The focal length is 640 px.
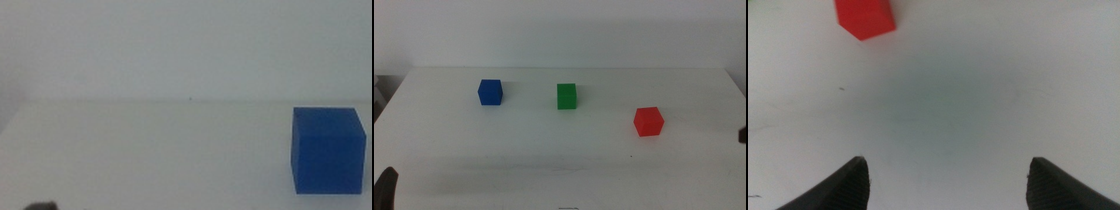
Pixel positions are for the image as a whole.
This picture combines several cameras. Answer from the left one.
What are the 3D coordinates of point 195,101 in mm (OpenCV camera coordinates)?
(10, -3, 672)

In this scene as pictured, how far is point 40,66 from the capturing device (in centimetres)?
66.8

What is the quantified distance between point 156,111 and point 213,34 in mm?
97

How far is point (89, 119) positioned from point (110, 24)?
95 millimetres

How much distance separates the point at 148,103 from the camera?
675mm

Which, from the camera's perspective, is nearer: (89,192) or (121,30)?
(89,192)

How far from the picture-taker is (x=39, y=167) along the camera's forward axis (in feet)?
1.854

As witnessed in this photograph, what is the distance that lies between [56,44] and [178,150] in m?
0.176

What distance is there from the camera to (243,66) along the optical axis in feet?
2.118

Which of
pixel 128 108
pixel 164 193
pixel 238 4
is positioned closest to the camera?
pixel 164 193

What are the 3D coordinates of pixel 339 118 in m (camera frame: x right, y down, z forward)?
(0.123, 0.011, 0.508)

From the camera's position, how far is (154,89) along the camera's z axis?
0.666 m

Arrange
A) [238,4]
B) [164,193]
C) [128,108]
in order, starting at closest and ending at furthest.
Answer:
[164,193] → [238,4] → [128,108]

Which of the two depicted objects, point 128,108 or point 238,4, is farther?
point 128,108

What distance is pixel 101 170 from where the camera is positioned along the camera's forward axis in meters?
0.554

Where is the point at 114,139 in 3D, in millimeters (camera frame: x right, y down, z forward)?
(-65, 31, 606)

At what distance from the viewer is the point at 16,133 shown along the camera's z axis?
62.6 centimetres

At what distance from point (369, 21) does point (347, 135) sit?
0.598ft

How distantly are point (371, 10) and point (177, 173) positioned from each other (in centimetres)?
24.6

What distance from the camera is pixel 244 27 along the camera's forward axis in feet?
2.063

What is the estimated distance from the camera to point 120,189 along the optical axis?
1.725 feet

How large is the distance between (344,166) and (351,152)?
0.014 metres

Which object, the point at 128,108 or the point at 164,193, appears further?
the point at 128,108
